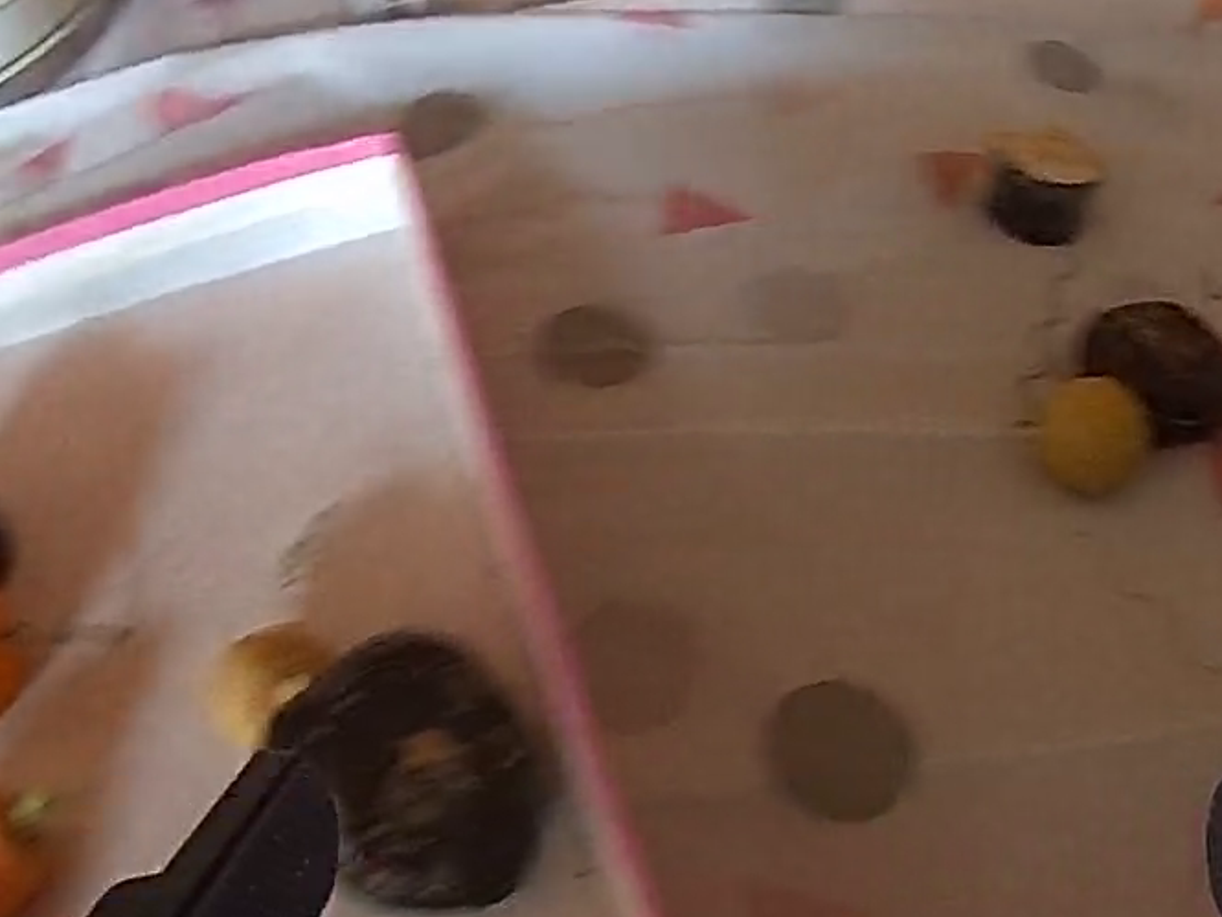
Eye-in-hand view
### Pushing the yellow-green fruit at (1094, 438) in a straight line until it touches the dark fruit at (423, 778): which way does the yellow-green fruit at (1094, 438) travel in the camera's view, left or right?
left

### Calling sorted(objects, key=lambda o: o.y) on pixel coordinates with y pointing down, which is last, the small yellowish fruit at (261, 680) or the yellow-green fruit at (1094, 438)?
the small yellowish fruit

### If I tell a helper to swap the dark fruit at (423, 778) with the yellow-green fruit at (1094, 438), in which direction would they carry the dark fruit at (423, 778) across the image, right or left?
right

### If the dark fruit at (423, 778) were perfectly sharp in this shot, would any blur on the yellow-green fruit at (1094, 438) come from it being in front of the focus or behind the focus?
behind the focus

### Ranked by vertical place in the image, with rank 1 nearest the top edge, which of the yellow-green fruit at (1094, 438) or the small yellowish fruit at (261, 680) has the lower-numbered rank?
the yellow-green fruit

